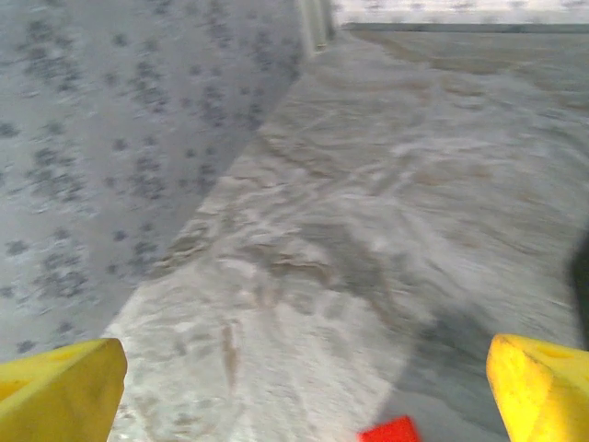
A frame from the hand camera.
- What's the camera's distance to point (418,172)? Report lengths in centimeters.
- ~32.1 centimeters.
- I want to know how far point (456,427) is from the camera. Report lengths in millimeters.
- ~203 millimeters.
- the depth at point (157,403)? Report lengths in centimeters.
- ~25.1 centimeters.
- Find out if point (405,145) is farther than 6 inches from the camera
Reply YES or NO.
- YES.
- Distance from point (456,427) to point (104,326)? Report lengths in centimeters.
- ~31.6 centimeters.
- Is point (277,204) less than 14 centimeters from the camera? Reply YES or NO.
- NO.
